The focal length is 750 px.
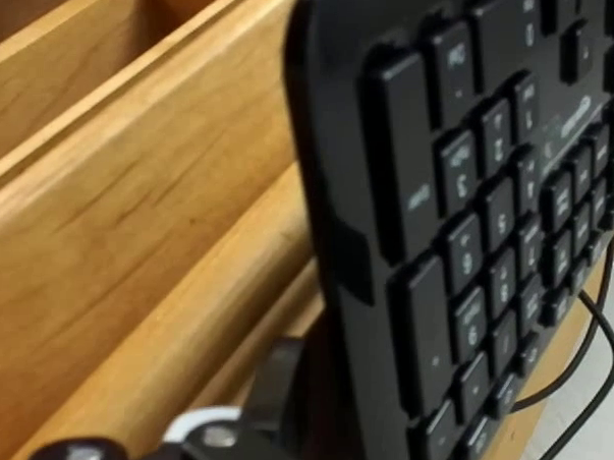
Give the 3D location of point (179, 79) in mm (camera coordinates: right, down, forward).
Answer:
(-32, -38, 194)

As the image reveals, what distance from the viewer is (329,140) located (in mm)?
114

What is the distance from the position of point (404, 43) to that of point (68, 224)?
87 mm

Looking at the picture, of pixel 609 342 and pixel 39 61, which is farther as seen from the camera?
pixel 609 342

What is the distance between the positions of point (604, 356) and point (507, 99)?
13.65 inches

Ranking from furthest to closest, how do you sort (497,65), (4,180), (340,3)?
(4,180)
(497,65)
(340,3)

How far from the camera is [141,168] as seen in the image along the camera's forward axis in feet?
0.60

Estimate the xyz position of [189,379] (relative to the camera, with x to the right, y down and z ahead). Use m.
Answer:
(-0.023, 0.030, 0.148)

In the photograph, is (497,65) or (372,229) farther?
(497,65)

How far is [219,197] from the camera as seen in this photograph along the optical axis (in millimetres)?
200

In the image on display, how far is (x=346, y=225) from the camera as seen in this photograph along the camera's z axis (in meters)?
0.12

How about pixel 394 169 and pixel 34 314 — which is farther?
pixel 34 314

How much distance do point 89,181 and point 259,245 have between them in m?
0.04

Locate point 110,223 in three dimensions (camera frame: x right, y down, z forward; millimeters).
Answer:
(-45, -1, 177)

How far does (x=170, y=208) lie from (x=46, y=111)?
24.7 centimetres

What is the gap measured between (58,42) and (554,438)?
348 millimetres

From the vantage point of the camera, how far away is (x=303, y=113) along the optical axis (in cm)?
11.2

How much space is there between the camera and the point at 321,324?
168 mm

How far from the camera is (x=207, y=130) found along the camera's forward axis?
198 millimetres

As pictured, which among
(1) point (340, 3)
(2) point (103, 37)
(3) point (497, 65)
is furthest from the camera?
(2) point (103, 37)

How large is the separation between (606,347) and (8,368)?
1.278 ft

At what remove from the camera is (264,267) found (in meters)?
0.17

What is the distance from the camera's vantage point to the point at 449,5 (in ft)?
0.44
